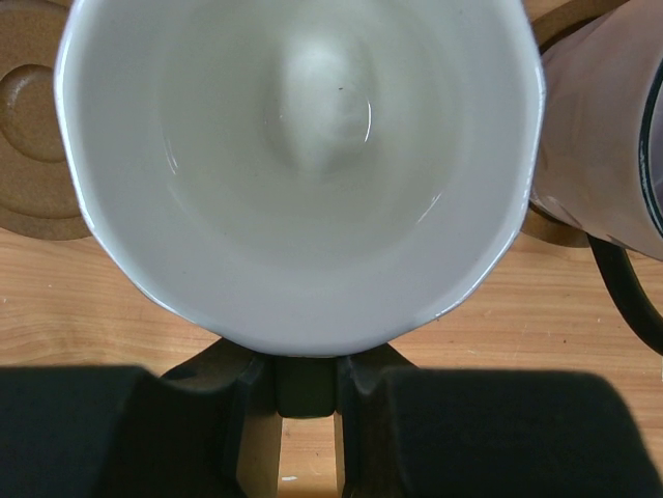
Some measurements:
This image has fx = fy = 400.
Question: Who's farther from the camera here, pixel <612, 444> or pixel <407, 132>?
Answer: Pixel <407, 132>.

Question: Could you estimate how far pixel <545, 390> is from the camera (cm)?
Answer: 3.3 centimetres.

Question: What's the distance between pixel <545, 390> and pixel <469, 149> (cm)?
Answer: 6.7 centimetres.

